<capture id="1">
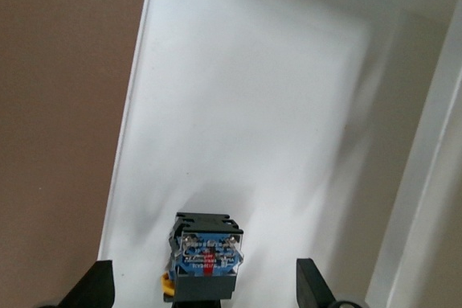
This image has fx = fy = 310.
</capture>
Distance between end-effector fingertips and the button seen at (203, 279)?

1.3 centimeters

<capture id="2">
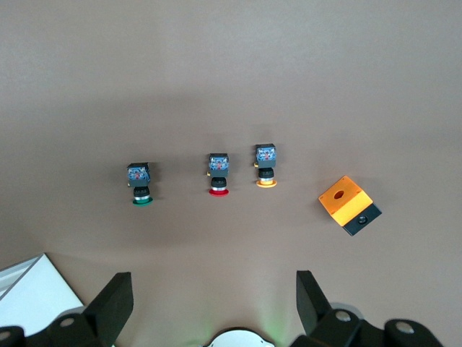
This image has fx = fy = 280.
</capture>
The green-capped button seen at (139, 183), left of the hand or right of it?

Left

